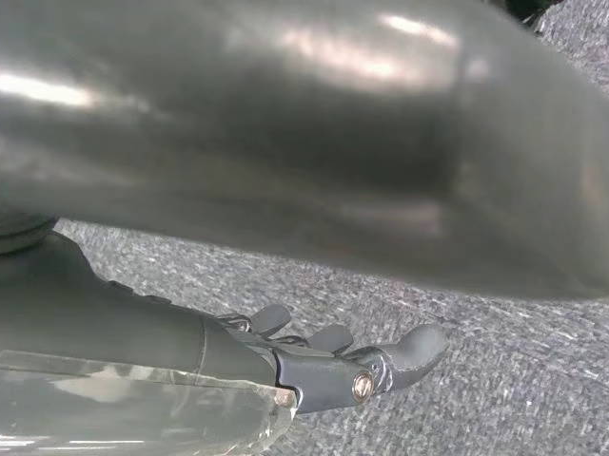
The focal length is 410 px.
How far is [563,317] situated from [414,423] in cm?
26.8

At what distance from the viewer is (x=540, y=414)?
0.54 m

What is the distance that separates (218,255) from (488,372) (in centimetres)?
50.0

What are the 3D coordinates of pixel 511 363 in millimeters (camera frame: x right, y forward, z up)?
(301, 570, -197)

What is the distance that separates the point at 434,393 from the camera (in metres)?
0.60

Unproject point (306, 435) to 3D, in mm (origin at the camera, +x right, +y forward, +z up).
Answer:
(5, 646, -331)

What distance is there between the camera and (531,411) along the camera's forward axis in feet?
1.79

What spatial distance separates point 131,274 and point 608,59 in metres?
0.93

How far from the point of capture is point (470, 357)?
590 millimetres

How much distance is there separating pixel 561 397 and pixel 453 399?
0.482ft

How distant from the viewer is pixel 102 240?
87.5 centimetres

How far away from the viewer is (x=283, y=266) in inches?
28.66

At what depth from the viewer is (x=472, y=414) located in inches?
22.55

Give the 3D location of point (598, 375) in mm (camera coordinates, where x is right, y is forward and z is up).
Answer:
(405, 528, -204)

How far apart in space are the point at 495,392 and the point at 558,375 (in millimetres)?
89

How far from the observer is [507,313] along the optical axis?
1.923 feet

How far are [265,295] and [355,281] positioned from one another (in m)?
0.16

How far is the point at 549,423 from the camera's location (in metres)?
0.54
